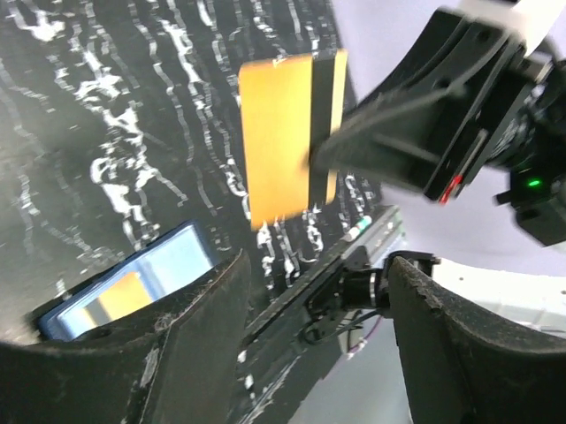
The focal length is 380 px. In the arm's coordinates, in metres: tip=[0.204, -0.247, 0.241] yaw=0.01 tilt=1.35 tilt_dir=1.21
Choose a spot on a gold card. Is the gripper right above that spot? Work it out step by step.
Gold card: at (291, 87)
Where the gripper would land: (42, 285)
Offset right in the image: about -0.004 m
Offset up in the image: about 0.078 m
Image right, in the arm's axes = (cos(yaw), sin(yaw)) = (cos(0.01), sin(0.01)) = (1.000, 0.010)
Image up, in the arm's axes = (-sin(yaw), cos(yaw)) = (-0.010, 1.000)
Move = offset right * image right + offset up * image up = -0.004 * (1.000, 0.010) + 0.078 * (-0.010, 1.000) = (-0.005, 0.078) m
Target = tip + move = (0.204, -0.247) + (-0.005, 0.078) = (0.199, -0.169) m
Length of the move = sqrt((-0.005)^2 + 0.078^2) = 0.078 m
Lined up (within 0.02 m)? 0.078 >= 0.02, so no
